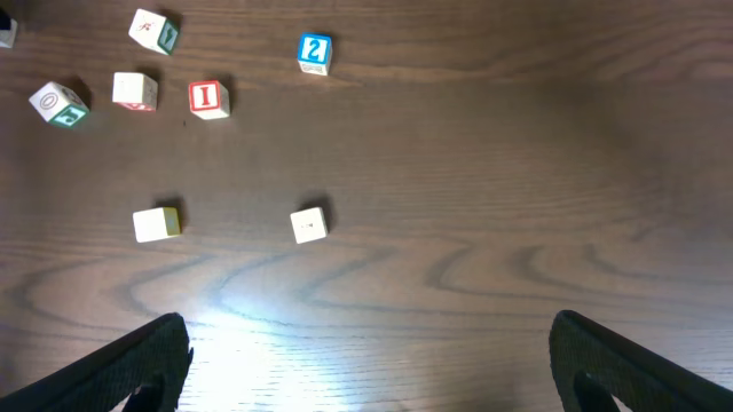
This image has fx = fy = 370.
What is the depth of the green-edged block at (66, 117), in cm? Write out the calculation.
Actual size ~ 2.9 cm
Opposite edges: (58, 125), (80, 107)
Apparent size = sqrt((80 - 58)**2 + (125 - 107)**2) = 28 px
Distance from the camera = focal length * actual size / apparent size = 370 * 2.9 / 28 = 38.3 cm
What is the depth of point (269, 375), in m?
0.395
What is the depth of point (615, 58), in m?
0.409
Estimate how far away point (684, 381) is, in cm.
6.0
